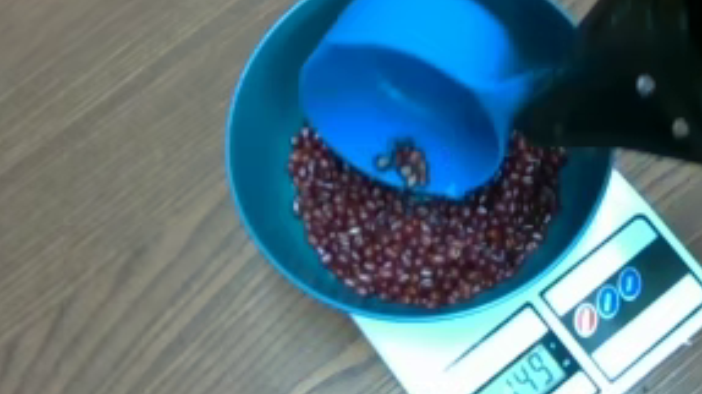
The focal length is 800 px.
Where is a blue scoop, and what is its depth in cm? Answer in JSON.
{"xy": [414, 77], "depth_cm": 29.6}
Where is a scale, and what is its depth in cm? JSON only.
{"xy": [517, 370], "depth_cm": 38.8}
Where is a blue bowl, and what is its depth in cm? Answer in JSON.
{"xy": [267, 113], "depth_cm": 36.8}
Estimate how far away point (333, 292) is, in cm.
34.1
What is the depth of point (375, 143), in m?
0.341
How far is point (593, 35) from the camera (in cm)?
24.5
